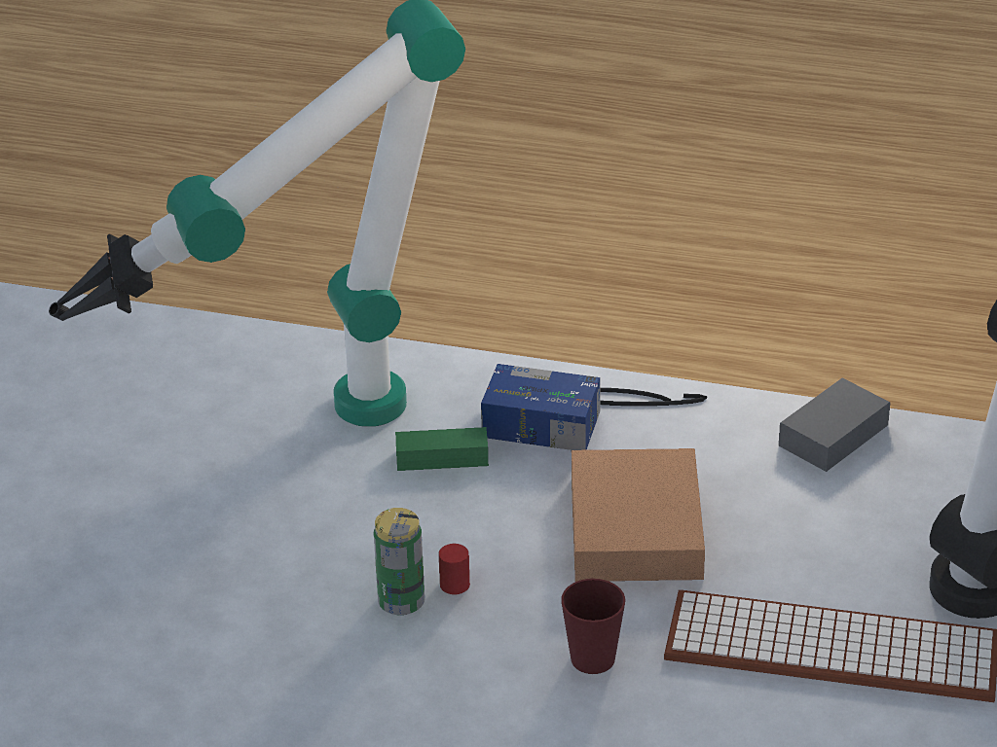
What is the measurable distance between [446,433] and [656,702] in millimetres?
598

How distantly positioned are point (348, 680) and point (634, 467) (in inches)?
21.33

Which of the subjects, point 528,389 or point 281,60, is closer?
point 528,389

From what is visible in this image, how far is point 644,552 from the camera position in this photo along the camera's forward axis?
3377mm

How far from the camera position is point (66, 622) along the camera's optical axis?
3.36 meters

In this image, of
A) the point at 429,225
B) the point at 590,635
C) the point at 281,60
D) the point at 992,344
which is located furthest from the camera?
the point at 281,60

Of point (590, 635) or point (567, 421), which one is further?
point (567, 421)

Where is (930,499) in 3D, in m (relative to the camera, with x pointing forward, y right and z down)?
(3.535, 0.619, 0.181)

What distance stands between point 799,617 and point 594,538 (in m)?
0.30

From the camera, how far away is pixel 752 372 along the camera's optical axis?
4809 millimetres

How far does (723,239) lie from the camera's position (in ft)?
16.98

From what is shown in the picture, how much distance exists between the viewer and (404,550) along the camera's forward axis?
3285 millimetres

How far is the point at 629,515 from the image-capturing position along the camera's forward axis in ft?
11.26

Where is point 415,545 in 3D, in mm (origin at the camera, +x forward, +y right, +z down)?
(3292, -111, 230)

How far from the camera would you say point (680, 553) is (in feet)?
11.08

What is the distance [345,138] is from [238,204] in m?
2.26

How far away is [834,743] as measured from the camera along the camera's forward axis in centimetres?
315.4
